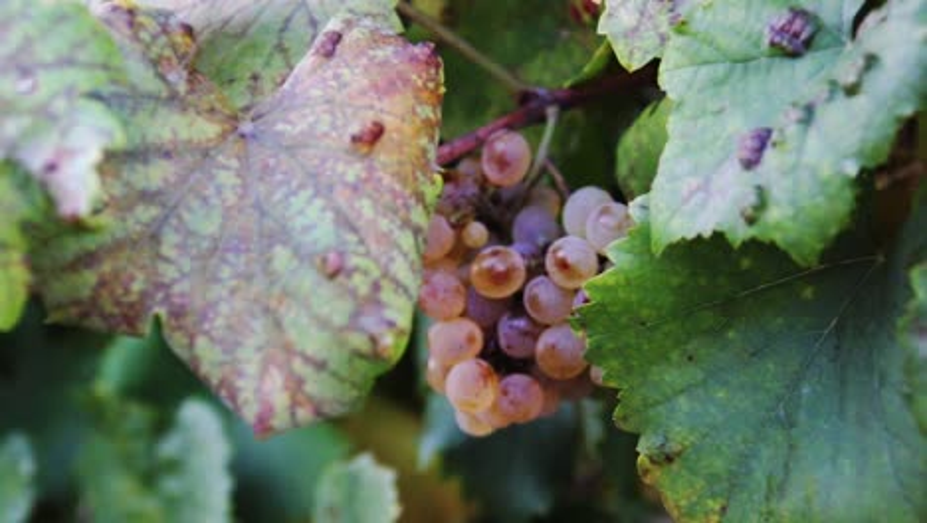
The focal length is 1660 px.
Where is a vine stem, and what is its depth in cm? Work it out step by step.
Position in the image: (541, 109)
Edges: (438, 151), (652, 68)
Apparent size = √((652 − 438)² + (151 − 68)²) = 230 px
Actual size ≈ 6.5 cm
Distance from the camera = focal length × actual size / apparent size = 1660 × 6.5 / 230 = 46.9 cm
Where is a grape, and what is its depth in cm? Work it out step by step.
Position in the image: (506, 159)
Edges: (500, 185), (512, 131)
Apparent size = √((512 − 500)² + (185 − 131)²) = 55 px
Actual size ≈ 1.5 cm
Distance from the camera = focal length × actual size / apparent size = 1660 × 1.5 / 55 = 45.3 cm
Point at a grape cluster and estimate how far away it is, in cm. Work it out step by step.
Position in the image: (510, 286)
Edges: (490, 432), (521, 139)
Apparent size = √((521 − 490)² + (432 − 139)²) = 295 px
Actual size ≈ 8.0 cm
Distance from the camera = focal length × actual size / apparent size = 1660 × 8.0 / 295 = 45.0 cm
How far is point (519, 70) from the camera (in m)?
0.494
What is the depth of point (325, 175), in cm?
38.1
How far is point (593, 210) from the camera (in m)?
0.440
